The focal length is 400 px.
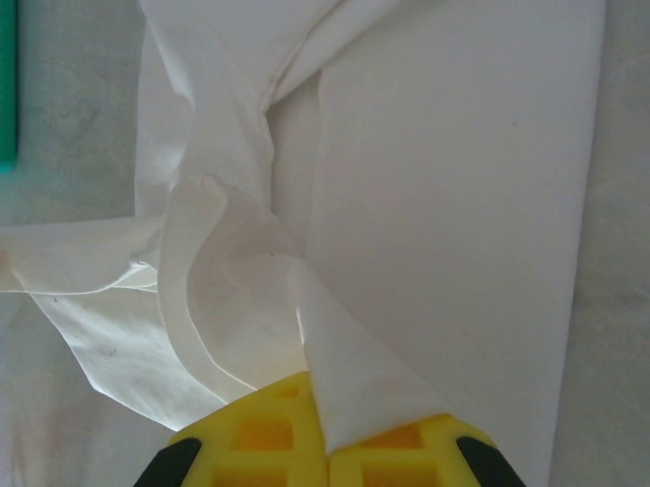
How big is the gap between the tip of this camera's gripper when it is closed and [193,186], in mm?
84

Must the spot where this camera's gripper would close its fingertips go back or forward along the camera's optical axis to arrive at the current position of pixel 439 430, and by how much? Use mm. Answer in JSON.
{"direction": "back", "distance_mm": 28}

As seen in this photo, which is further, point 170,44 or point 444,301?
point 170,44

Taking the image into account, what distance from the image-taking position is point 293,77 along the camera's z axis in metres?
0.22

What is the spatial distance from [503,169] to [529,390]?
0.09 meters

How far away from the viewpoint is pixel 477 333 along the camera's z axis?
174 mm

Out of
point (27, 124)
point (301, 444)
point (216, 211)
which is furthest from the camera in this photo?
point (27, 124)

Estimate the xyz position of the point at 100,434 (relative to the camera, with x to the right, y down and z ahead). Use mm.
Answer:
(-198, 171, 355)

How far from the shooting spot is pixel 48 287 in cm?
20.2

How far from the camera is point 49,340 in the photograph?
400 mm

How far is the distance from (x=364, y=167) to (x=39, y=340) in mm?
406

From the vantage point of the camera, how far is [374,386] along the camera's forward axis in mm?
77

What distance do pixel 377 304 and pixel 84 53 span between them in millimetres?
330

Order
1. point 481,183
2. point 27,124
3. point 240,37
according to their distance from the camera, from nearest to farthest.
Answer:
point 481,183, point 240,37, point 27,124

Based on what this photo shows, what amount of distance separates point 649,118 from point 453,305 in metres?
0.10

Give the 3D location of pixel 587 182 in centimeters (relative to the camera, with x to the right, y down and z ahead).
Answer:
(10.1, -2.4, 15.0)

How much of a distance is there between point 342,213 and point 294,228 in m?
0.03

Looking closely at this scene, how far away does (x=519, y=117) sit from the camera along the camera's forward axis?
16.1 cm

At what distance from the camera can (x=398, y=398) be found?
0.243 ft

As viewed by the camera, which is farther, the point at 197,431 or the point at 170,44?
the point at 170,44

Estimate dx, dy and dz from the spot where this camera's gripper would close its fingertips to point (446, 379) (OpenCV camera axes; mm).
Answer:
(56, 27, 90)

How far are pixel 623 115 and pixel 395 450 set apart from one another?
0.15m

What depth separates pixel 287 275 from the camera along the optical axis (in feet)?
0.41

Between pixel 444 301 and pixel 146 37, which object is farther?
pixel 146 37

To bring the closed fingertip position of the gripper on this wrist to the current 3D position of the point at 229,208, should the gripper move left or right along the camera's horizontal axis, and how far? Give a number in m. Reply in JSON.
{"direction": "left", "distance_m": 0.031}

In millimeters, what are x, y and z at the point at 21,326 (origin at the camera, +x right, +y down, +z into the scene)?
(-328, 89, 434)

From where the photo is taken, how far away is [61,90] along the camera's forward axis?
0.36 metres
